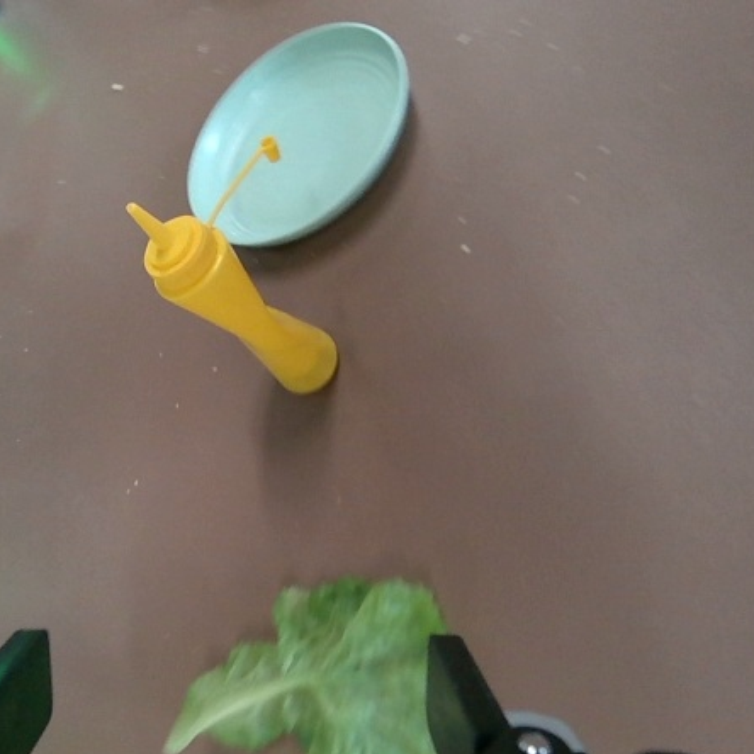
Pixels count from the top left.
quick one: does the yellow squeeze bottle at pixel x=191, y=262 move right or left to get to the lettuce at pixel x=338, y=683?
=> right
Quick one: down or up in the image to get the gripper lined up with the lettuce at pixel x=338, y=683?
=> down
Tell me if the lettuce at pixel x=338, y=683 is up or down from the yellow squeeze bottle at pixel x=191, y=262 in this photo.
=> down
